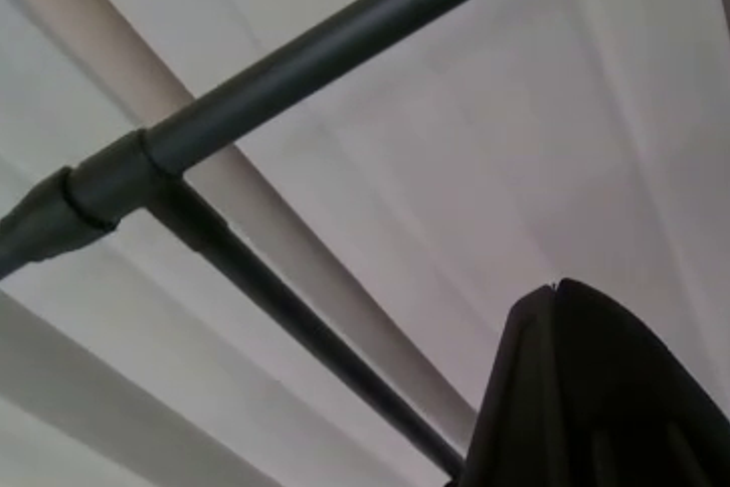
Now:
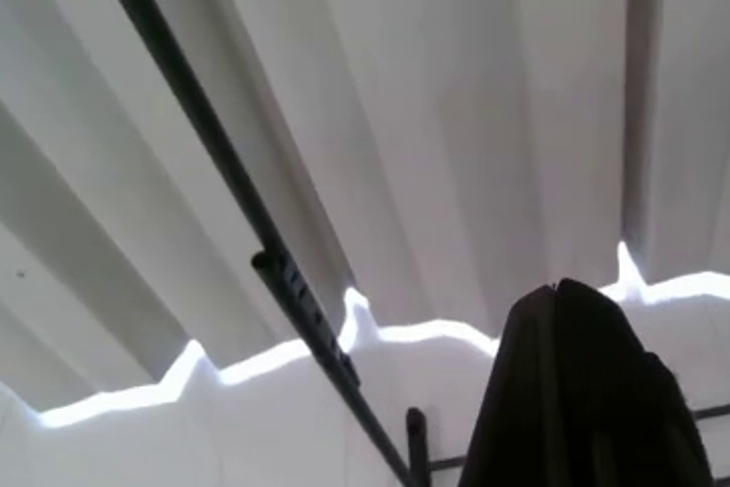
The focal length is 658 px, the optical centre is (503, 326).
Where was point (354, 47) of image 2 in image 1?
[457, 239]
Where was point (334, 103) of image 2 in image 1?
[451, 295]
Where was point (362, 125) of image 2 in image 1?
[484, 305]
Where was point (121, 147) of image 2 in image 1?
[264, 407]
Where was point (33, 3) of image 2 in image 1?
[157, 313]
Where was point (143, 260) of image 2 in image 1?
out of view
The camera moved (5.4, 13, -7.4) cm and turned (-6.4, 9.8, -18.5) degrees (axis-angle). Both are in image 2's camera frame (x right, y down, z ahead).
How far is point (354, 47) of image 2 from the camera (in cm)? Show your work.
Match in image 1: (457, 239)
Lens distortion: small
Without the rotation = (457, 239) rotated by (6.4, -9.8, 18.5) degrees = (385, 132)
Disparity in y = 132 - 47 = 85 px
Pixels from centre = 132 - 326 = -194 px
Depth = (focal length · move down - pixels from centre · move ahead) / disparity = (658 · 13 - (-194) · (-7.4)) / 85 = (8554 - 1435.6) / 85 = 7118.4 / 85 = 83.7 cm
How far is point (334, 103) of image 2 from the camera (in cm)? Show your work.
Match in image 1: (451, 295)
Lens distortion: small
Without the rotation = (451, 295) rotated by (6.4, -9.8, 18.5) degrees = (361, 186)
Disparity in y = 186 - 103 = 83 px
Pixels from centre = 186 - 326 = -140 px
Depth = (focal length · move down - pixels from centre · move ahead) / disparity = (658 · 13 - (-140) · (-7.4)) / 83 = (8554 - 1036) / 83 = 7518 / 83 = 90.6 cm
